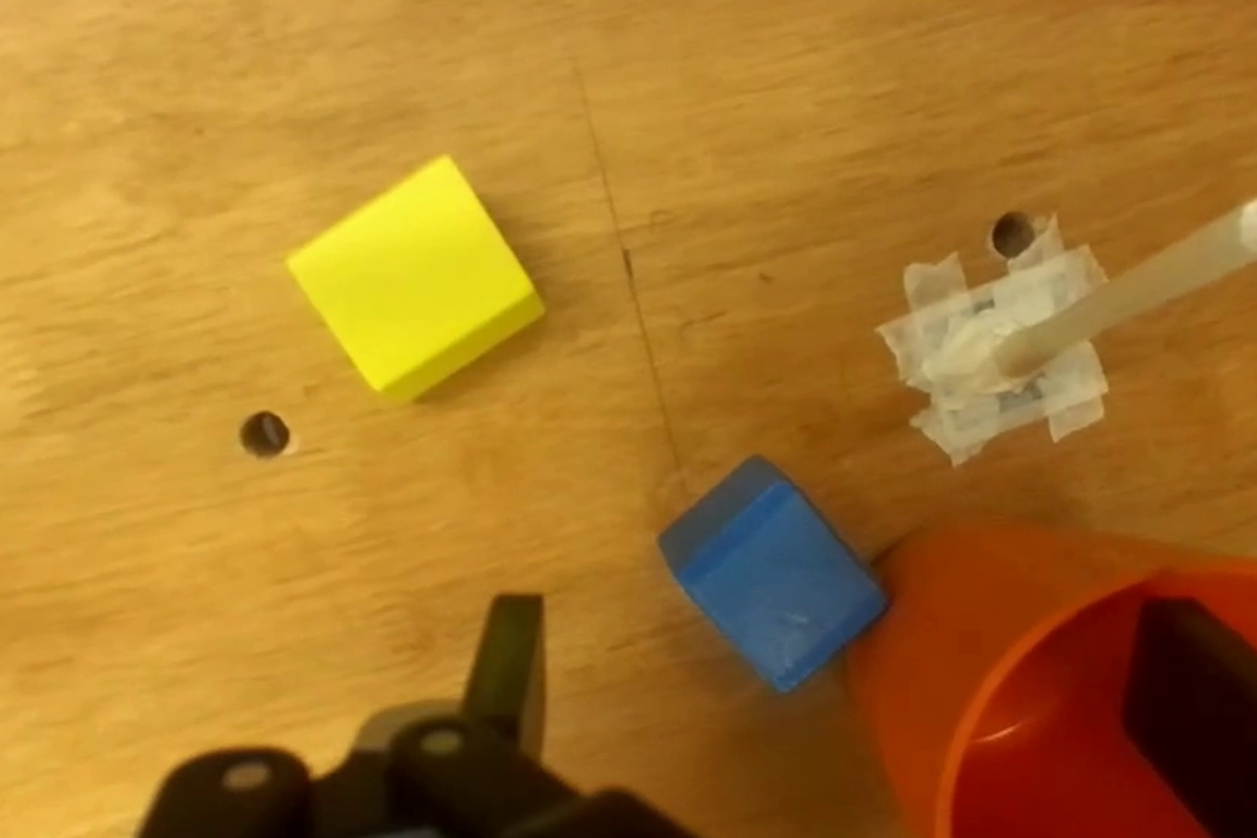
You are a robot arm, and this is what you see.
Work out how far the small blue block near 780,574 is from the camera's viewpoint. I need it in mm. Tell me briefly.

Roughly 205 millimeters from the viewpoint.

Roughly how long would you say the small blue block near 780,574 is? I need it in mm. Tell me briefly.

That's around 40 millimeters.

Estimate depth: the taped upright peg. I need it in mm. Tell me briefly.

Close to 167 millimeters.

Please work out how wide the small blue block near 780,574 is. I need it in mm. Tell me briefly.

Maybe 28 millimeters.

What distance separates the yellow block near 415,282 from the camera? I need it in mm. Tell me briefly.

Roughly 190 millimeters.

